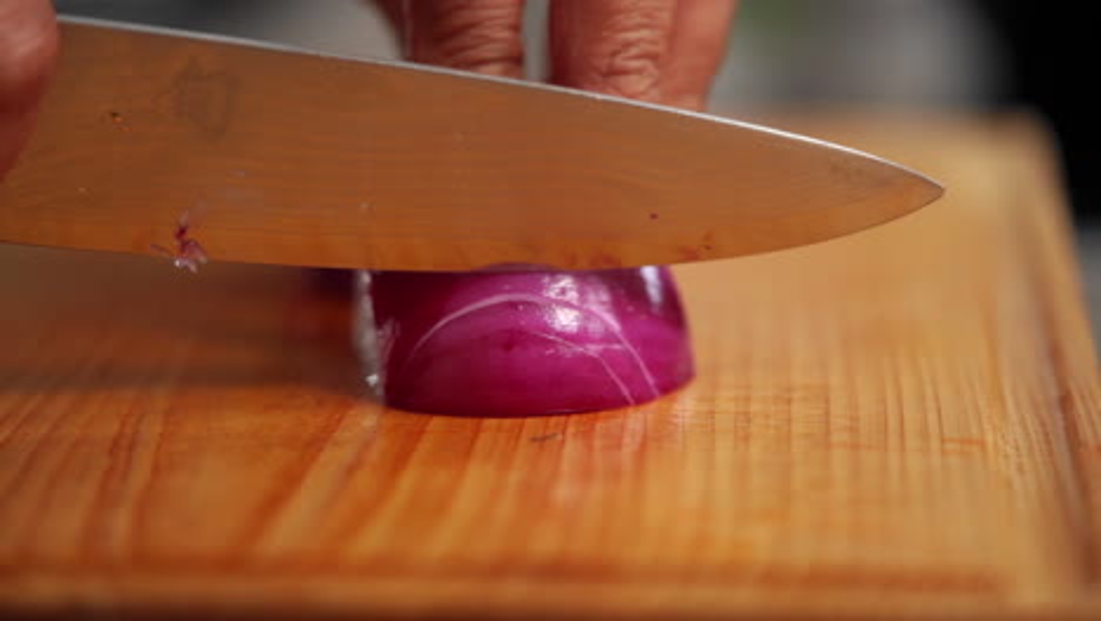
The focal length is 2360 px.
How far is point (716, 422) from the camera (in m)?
0.461
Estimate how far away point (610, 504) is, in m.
0.415
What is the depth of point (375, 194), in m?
0.457
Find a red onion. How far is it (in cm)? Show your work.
Location: (525, 339)
Endpoints: (368, 342), (688, 339)
Apparent size = √((688 − 368)² + (342 − 339)²) = 320 px
Physical size ≈ 6.3 cm
Distance = focal length × physical size ÷ apparent size = 2360 × 6.3 ÷ 320 = 46.5 cm
